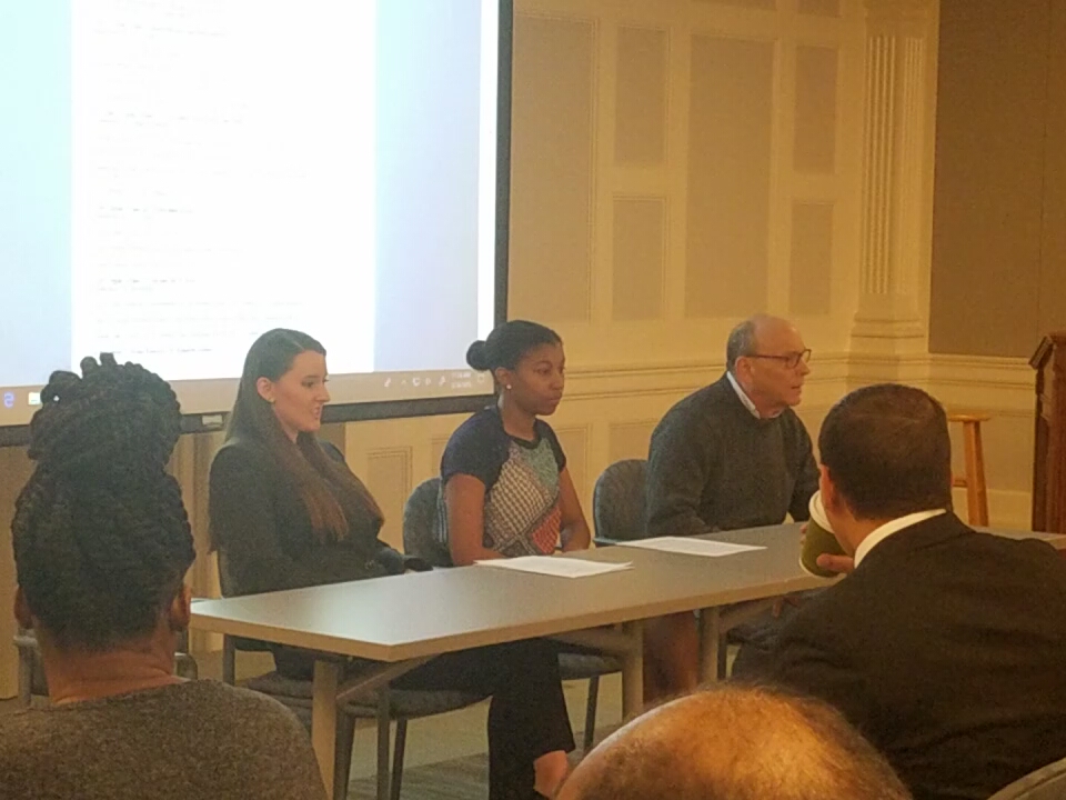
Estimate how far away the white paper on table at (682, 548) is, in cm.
429.7
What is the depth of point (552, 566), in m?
3.93
